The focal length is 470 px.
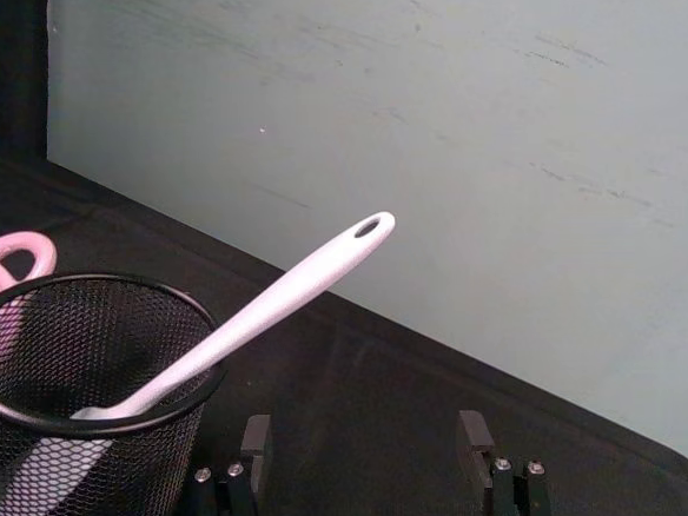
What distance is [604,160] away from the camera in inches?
24.61

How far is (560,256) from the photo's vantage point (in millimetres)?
684

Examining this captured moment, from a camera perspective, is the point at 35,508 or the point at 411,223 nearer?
the point at 35,508

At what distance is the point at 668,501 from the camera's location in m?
0.36

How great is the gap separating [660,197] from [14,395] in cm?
72.2

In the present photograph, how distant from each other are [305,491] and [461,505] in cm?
10.3

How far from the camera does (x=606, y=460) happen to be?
37.2 centimetres

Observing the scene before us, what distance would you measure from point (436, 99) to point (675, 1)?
0.29 metres

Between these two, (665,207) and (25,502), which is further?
(665,207)

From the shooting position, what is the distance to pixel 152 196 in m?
0.84

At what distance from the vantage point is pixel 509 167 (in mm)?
660

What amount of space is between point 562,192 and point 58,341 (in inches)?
25.06

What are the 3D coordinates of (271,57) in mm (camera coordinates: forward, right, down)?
(694, -109, -303)

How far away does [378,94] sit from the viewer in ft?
2.21

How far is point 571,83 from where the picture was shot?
602 millimetres

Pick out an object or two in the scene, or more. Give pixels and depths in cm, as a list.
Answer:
- cup [75,387]: 22.3 cm

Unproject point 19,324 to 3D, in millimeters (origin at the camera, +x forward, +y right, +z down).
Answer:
(190, -137, 28)

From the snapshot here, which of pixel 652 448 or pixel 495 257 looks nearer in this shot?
pixel 652 448
